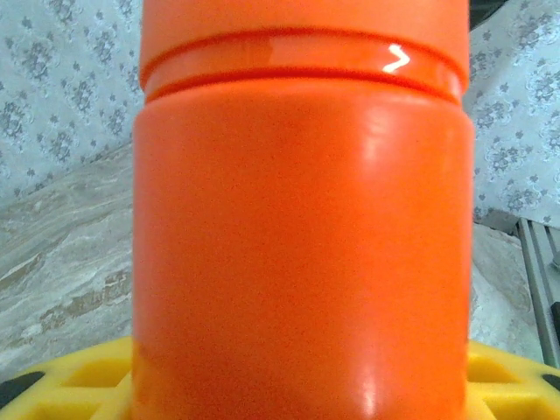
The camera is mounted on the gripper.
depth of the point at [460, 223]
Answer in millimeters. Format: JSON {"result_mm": 52}
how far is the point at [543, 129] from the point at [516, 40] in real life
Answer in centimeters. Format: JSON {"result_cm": 15.2}
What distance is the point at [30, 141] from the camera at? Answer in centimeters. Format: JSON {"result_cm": 49.1}
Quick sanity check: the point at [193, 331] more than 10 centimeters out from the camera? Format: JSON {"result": false}
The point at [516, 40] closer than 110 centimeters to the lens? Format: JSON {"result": true}
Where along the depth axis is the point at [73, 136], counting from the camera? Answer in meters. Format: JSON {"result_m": 0.557}
